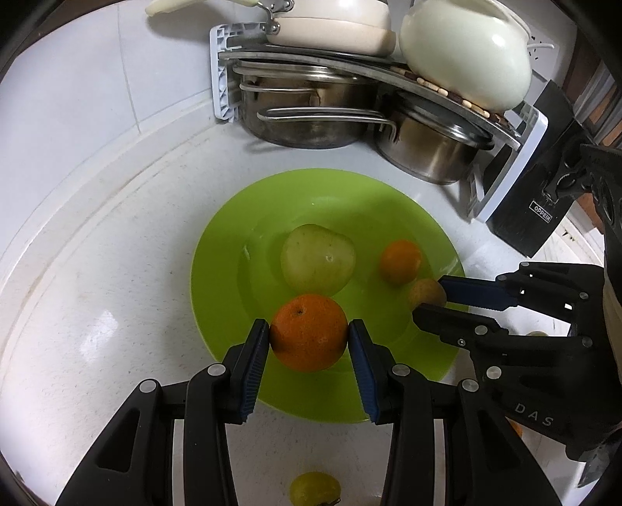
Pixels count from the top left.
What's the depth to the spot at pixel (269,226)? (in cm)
20.0
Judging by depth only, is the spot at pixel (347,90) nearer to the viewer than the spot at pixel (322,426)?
No.
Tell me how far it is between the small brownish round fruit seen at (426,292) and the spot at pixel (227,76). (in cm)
35.5
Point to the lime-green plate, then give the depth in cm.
(218,249), 17.1 cm
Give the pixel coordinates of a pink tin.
Not visible.
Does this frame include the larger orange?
Yes.
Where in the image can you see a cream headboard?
Not found.
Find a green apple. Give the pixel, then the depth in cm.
(317,259), 14.1 cm
